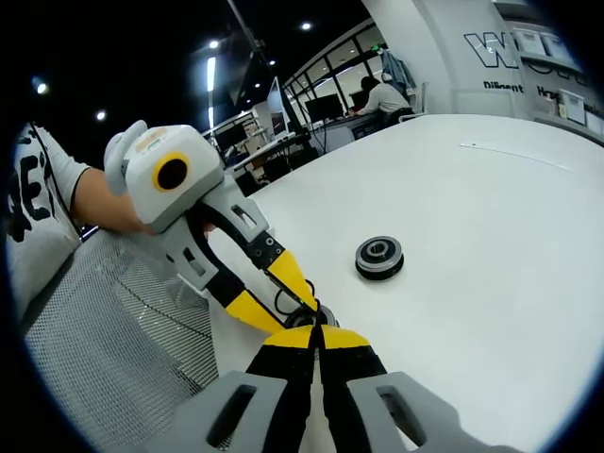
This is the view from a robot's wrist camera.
<question>Relative to the camera, is the spot at (x=433, y=212) farther off than the spot at (x=386, y=260)? Return JSON.</question>
<answer>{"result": true}</answer>
<question>For the spot at (x=225, y=140) and the spot at (x=234, y=291), how much farther from the camera is the first, in cm? Return JSON.</question>
<answer>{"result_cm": 284.1}</answer>
<question>Which is closest to the camera between the spot at (x=277, y=325) and the spot at (x=369, y=202)? Return JSON.</question>
<answer>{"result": "spot at (x=277, y=325)"}</answer>
<question>What's the depth to the spot at (x=403, y=349), in cm? Return JSON.</question>
<answer>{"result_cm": 10.2}</answer>
